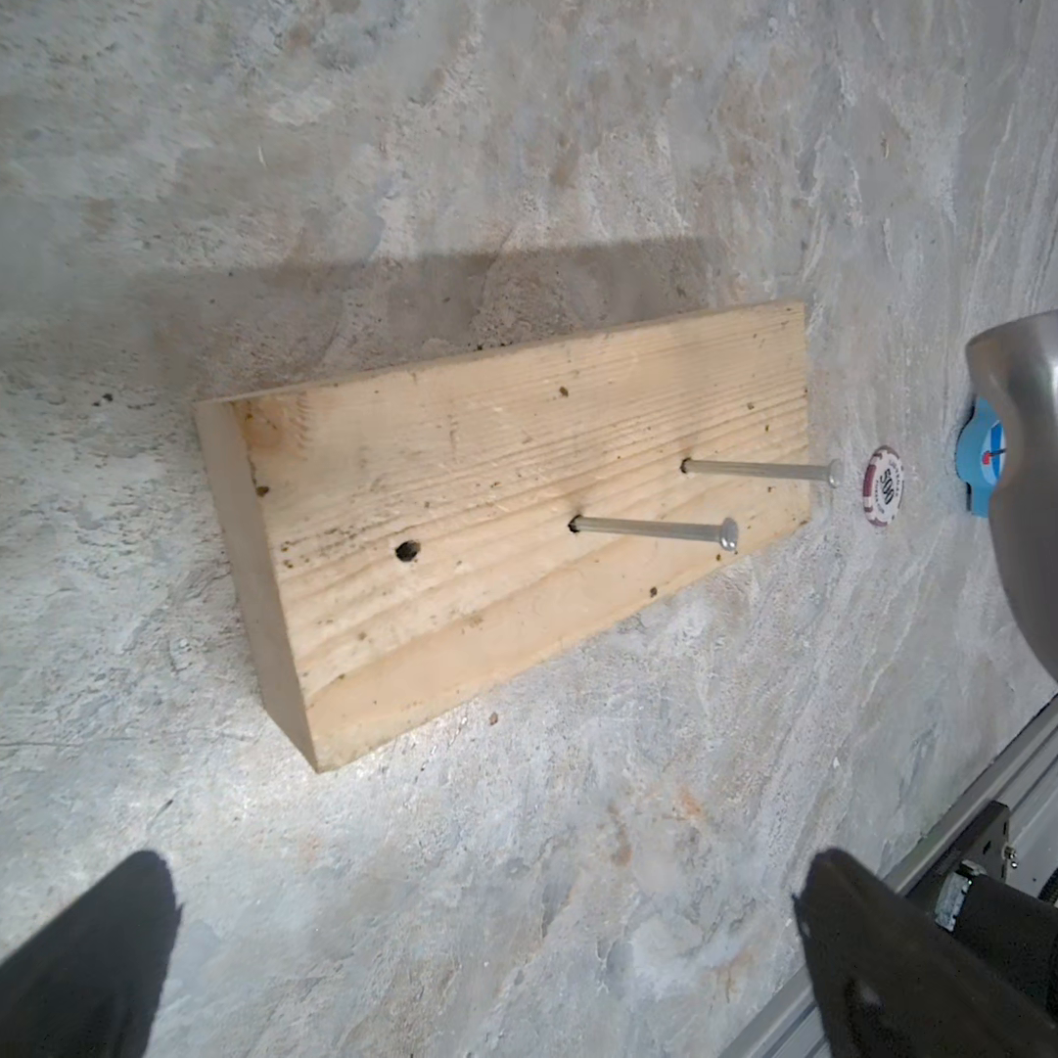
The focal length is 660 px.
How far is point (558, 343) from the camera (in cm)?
17.0
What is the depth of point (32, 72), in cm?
13.4
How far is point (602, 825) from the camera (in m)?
0.255
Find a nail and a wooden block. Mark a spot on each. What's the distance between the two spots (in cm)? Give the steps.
Nail: at (821, 473), depth ≈ 20.1 cm
Wooden block: at (455, 456), depth ≈ 15.5 cm
Difference in the image plane ≈ 11.0 cm
Depth difference = 20.1 − 15.5 = 4.6 cm
Straight-line distance = √(difference in the image plane² + depth difference²) = √(11.0² + 4.6²) = 11.9 cm
